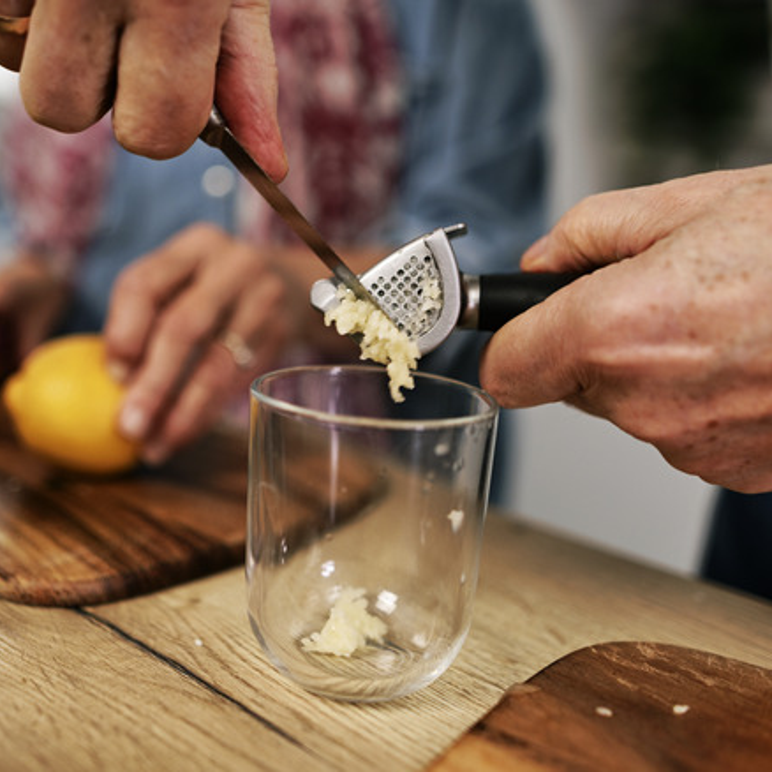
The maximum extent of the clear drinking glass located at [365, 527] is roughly 9.5 centimetres.
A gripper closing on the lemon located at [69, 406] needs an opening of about 6.2 centimetres.
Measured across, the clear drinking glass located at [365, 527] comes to 6.7 centimetres.
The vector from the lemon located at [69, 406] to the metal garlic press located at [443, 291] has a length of 21.2 centimetres.
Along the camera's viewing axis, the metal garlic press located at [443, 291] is 33.2 centimetres out.
